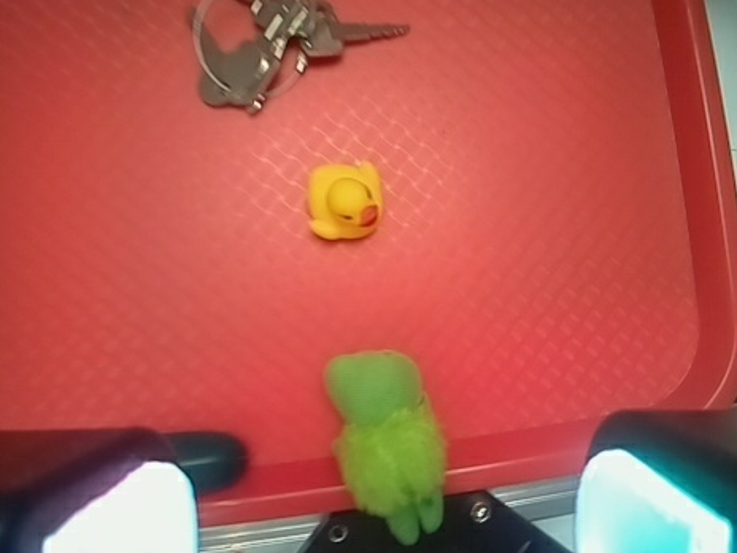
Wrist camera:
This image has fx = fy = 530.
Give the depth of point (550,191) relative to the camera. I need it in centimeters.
around 23.5 centimeters

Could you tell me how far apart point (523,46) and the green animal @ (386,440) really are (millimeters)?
around 182 millimeters

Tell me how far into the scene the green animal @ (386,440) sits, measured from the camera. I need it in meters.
around 0.193 meters

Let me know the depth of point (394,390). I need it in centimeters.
around 20.0 centimeters

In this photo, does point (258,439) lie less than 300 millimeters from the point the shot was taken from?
yes

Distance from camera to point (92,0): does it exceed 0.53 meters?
no

